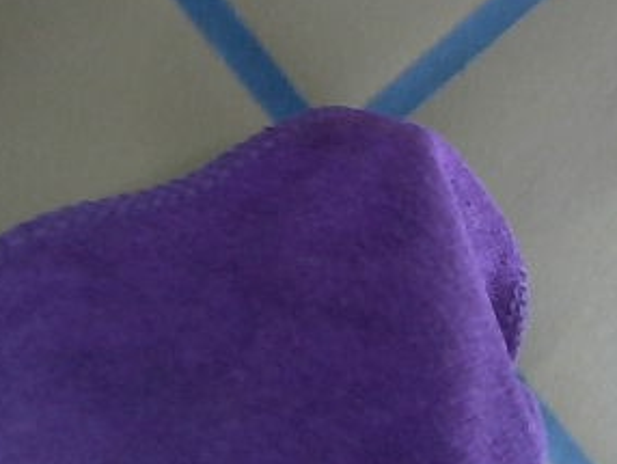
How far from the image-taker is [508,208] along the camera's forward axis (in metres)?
0.285

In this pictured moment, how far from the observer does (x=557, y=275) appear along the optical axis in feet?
0.964

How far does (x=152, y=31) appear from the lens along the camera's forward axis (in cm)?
25.0

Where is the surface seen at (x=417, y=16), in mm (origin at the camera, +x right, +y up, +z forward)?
(29, 58, 265)

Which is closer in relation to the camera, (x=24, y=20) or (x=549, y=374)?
(x=24, y=20)

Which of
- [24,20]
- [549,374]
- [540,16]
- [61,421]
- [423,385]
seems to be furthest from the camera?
[549,374]

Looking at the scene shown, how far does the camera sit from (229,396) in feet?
0.604

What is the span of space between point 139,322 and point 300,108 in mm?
86

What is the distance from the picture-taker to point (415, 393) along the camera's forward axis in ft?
0.562

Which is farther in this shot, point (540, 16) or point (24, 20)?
point (540, 16)

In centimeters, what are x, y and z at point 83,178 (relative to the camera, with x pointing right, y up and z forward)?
(-5.7, 1.4, 25.4)

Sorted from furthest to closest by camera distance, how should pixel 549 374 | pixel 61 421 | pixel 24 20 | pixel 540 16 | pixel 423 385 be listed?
pixel 549 374
pixel 540 16
pixel 24 20
pixel 61 421
pixel 423 385

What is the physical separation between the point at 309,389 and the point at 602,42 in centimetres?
15.5

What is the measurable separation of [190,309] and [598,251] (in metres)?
0.147

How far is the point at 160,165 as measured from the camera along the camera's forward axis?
258 mm

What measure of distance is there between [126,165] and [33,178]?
0.075ft

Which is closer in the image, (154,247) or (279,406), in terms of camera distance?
(279,406)

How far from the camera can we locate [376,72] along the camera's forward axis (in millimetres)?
266

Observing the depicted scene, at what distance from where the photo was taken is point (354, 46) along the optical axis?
263mm

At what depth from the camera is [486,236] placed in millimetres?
214

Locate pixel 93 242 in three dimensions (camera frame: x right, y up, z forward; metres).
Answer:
(-0.046, -0.002, 0.216)

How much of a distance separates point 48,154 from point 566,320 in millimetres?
157

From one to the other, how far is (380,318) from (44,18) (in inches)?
4.77
